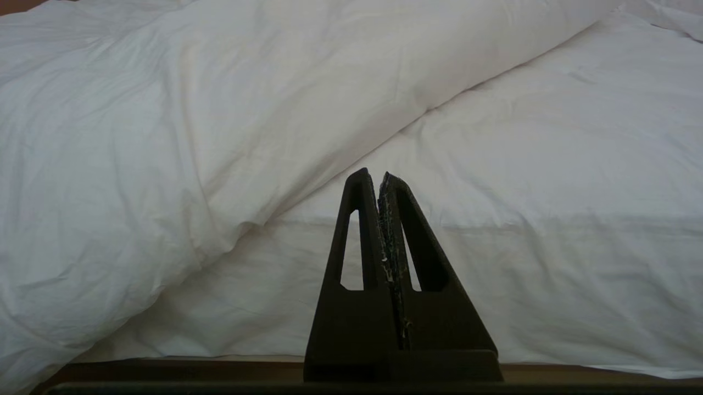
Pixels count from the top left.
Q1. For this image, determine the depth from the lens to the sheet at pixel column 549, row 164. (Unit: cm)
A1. Approximately 37.9 cm.

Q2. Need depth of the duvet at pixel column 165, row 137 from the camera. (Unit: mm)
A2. 315 mm, roughly.

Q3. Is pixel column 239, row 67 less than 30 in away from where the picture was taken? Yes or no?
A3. Yes

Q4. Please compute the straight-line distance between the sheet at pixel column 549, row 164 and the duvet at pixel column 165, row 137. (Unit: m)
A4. I'd say 0.385 m.

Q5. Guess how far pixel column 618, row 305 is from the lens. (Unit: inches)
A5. That's 14.8 in.

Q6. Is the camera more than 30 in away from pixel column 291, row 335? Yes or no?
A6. No

